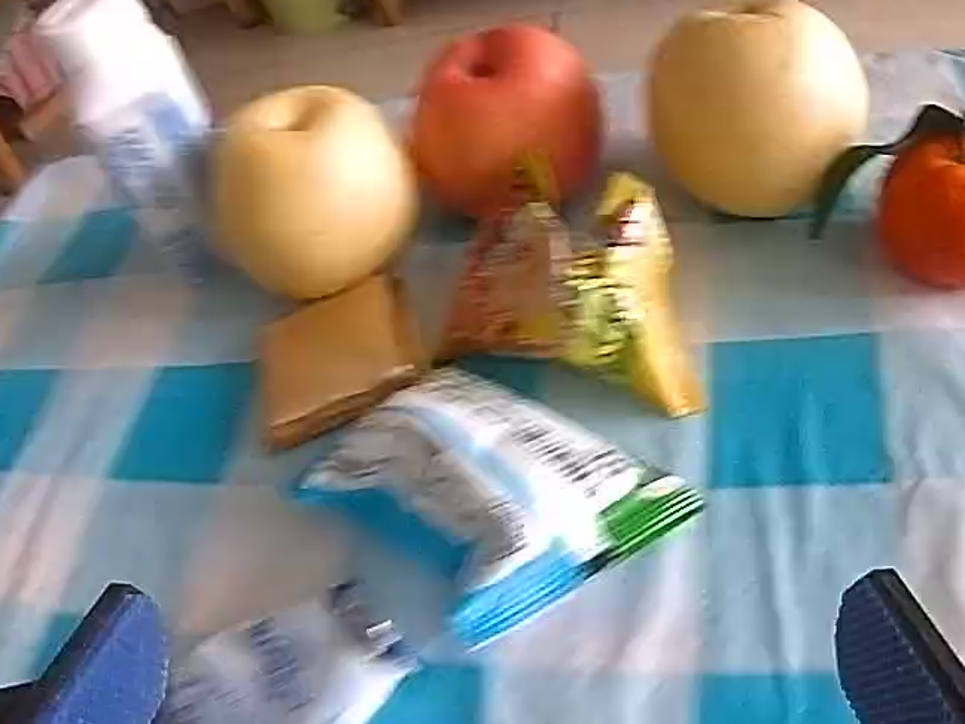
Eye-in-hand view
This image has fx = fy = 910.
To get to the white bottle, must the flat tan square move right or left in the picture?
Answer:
left
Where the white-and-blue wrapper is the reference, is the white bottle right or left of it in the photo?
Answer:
left
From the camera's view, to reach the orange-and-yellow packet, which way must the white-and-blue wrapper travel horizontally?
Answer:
right
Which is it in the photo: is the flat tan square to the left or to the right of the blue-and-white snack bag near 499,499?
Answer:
left
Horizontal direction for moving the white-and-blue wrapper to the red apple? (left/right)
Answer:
right
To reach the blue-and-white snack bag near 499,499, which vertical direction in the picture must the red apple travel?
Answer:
down
